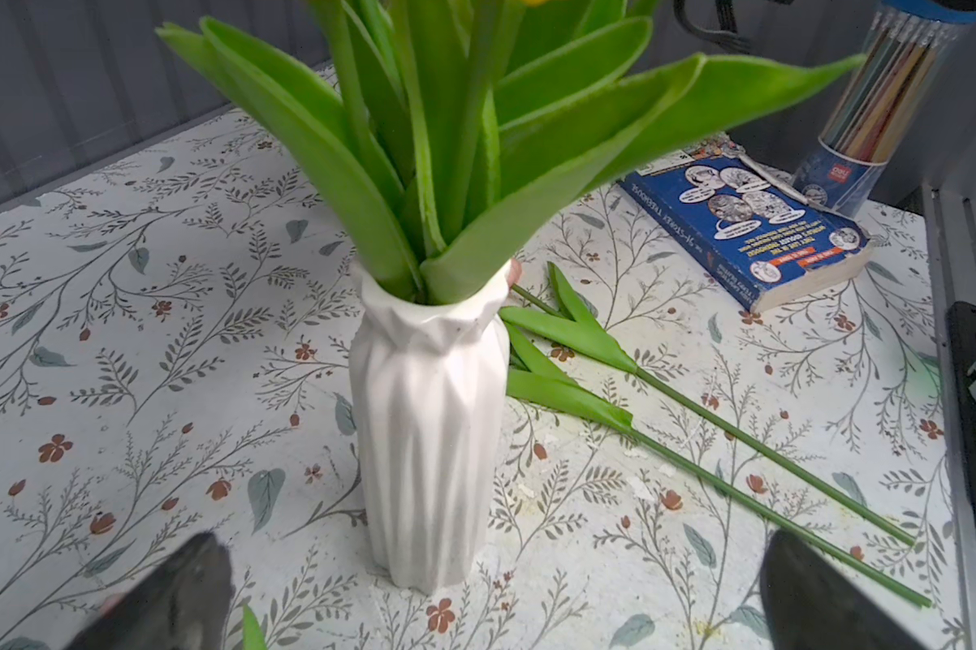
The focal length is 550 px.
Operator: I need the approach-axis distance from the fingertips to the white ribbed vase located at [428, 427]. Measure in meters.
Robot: 0.078 m
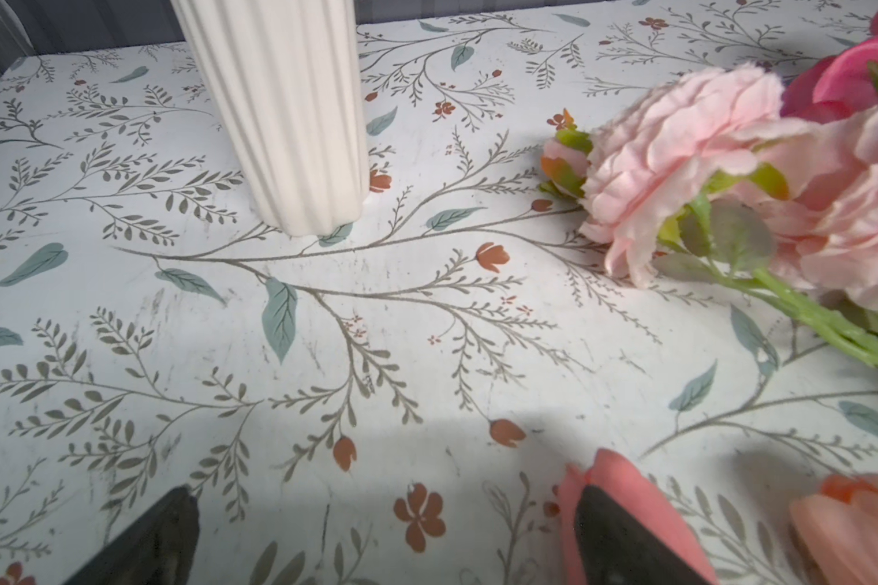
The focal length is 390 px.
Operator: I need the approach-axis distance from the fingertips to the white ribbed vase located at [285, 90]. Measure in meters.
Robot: 0.084 m
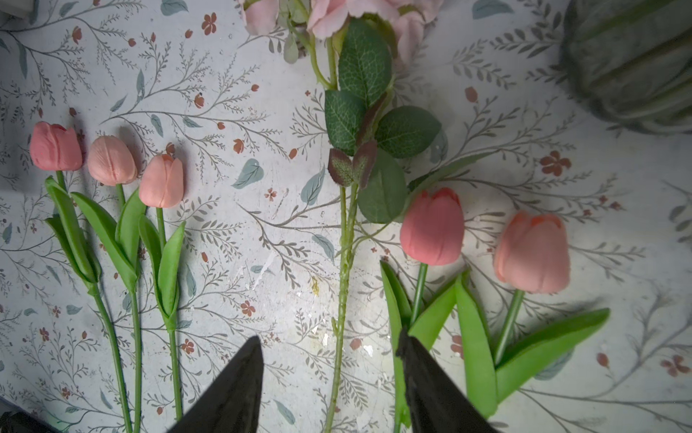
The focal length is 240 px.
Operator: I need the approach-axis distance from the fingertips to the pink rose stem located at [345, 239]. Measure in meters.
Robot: 0.083 m
